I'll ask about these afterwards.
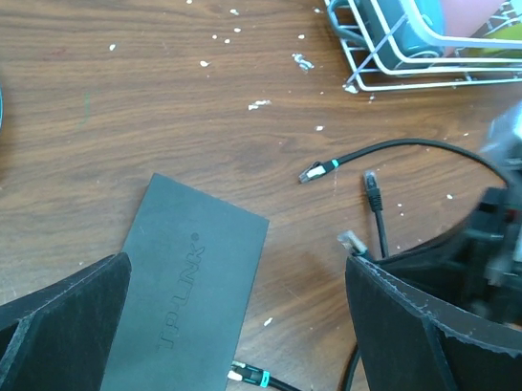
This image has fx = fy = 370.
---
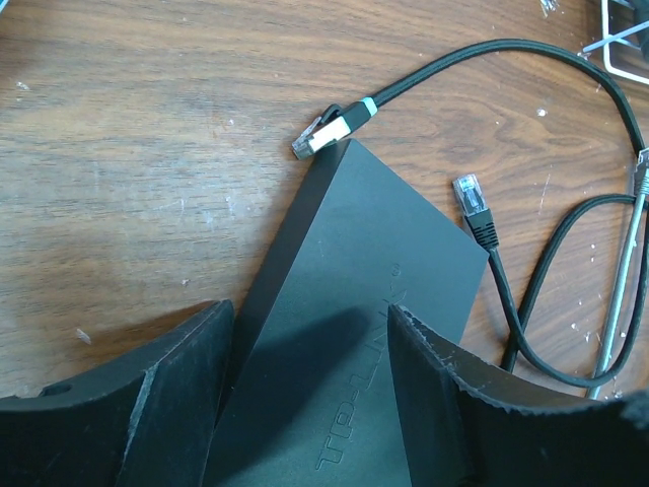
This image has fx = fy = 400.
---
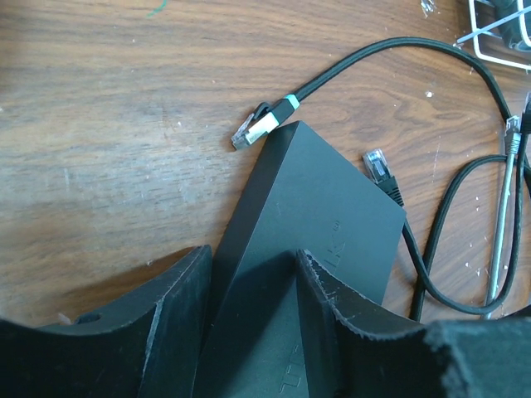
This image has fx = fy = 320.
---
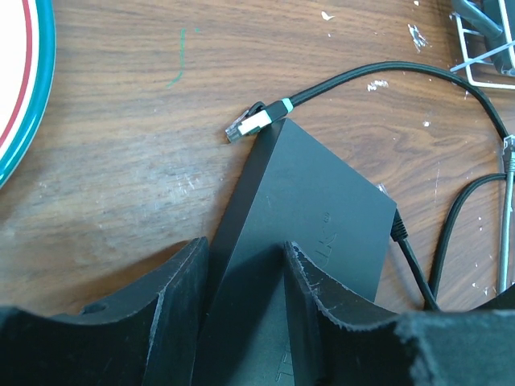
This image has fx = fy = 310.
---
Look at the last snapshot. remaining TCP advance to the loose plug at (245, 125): 0.06 m
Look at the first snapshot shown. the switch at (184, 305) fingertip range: 0.13 m
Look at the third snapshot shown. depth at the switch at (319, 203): 0.16 m
